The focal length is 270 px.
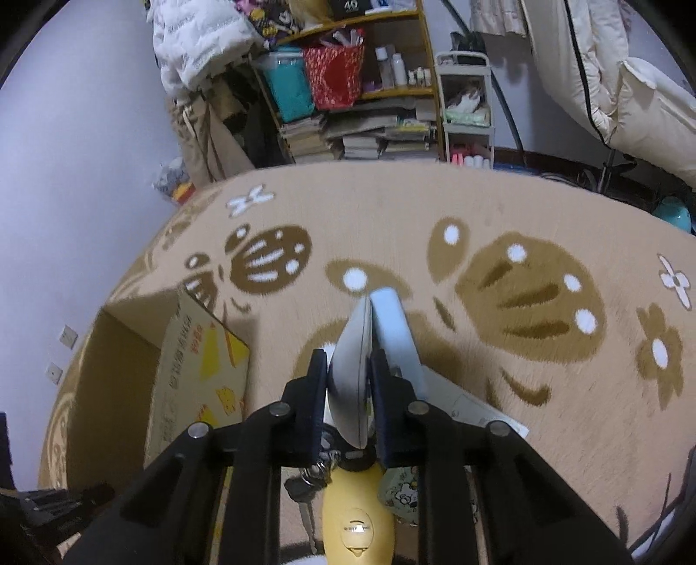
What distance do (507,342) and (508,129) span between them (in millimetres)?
1220

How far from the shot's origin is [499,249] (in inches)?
9.88

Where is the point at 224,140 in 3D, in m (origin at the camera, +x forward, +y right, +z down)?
(0.959, -0.537, -0.654)

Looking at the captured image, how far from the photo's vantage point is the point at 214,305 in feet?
0.982

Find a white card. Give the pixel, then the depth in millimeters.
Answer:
(483, 413), 159 millimeters

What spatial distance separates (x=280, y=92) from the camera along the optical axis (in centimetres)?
80.2

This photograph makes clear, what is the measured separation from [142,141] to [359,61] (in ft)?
3.419

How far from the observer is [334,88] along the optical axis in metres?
0.737

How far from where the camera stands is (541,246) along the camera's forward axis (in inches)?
9.37

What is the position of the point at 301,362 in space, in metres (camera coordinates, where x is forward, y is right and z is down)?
(0.236, -0.041, 0.067)

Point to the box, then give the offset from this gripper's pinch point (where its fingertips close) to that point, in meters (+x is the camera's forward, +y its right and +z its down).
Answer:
(192,374), offset (0.031, -0.110, 0.024)

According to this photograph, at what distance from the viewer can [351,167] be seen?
1.404 ft

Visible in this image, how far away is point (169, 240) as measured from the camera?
46.3 cm

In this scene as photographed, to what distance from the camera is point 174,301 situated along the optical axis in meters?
0.184

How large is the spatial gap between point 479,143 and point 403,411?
1205mm

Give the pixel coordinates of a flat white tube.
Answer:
(353, 348)

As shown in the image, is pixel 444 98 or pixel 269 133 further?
pixel 269 133

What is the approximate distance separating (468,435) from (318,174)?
0.450 m

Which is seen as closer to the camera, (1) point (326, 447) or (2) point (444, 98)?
(1) point (326, 447)

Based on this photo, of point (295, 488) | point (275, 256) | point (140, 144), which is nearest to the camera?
point (295, 488)
